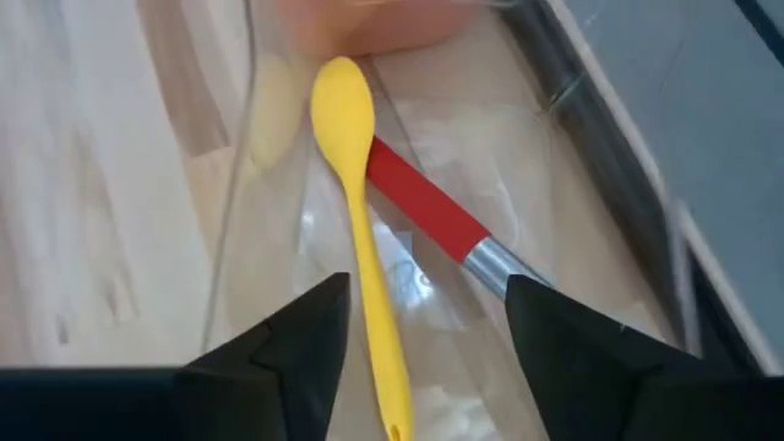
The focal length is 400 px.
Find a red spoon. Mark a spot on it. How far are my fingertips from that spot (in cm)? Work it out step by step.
Where the fingertips would meet: at (430, 290), depth ≈ 10.9 cm
Red spoon: at (423, 208), depth ≈ 19.0 cm
Ahead = object depth - fingertip depth = 19.0 - 10.9 = 8.1 cm
Right of the fingertips ≈ 0.4 cm
Down from the fingertips ≈ -2.5 cm
Distance = √(ahead² + right² + down²) = √(8.1² + 0.4² + (-2.5)²) = 8.5 cm
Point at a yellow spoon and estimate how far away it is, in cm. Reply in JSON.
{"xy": [358, 233], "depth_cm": 20.5}
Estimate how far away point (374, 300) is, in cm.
20.0
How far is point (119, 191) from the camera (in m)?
0.227
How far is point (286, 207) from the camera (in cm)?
22.9
